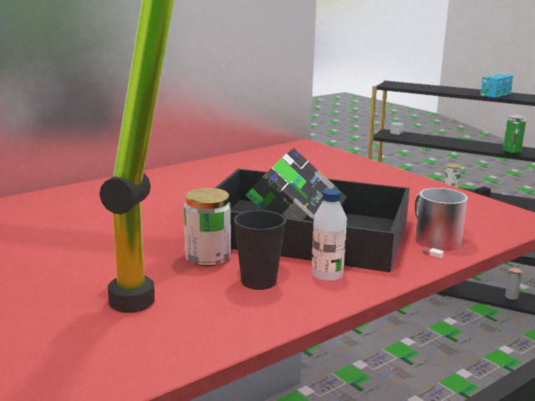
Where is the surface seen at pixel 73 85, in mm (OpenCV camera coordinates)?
(-444, -264, 1533)

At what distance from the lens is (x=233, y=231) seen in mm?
1249

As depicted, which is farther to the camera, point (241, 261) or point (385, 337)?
point (385, 337)

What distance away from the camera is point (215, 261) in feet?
3.882

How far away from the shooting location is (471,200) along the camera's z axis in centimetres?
154.7

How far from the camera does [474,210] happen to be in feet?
4.872

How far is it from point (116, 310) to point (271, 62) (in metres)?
1.030

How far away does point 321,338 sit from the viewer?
1.010 m

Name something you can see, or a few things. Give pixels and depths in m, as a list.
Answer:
- box (292, 188): 1.260 m
- mug (440, 218): 1.251 m

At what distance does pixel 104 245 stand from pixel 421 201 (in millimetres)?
609

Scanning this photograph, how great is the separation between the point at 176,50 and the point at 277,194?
621mm

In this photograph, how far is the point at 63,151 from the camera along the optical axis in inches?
61.54

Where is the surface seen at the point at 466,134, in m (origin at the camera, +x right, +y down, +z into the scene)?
(1.717, -0.575, 5.772)

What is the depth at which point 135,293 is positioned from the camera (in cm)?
102.1

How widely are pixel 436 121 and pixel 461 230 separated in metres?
5.131

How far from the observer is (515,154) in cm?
268.3

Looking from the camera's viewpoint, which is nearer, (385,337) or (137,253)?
(137,253)

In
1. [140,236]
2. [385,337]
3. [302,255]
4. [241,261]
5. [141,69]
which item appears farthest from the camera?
[385,337]
